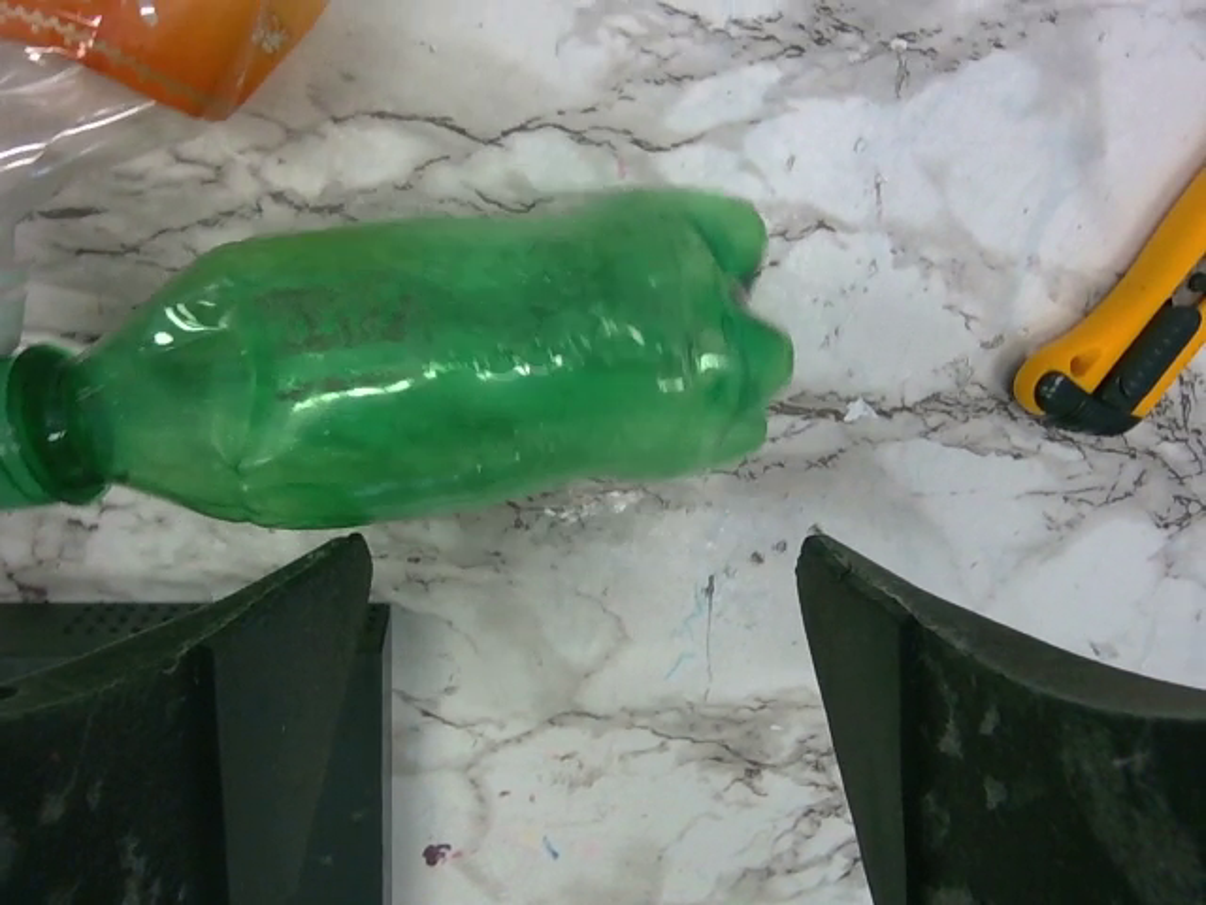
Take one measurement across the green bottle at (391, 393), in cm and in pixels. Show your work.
Physical size ≈ 5.5 cm
Edges: (369, 225), (408, 514)
Size in pixels = √((408 - 369)² + (514 - 225)²) = 292 px
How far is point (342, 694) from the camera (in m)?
0.14
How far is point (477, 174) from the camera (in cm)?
17.2
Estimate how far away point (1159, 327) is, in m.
0.20
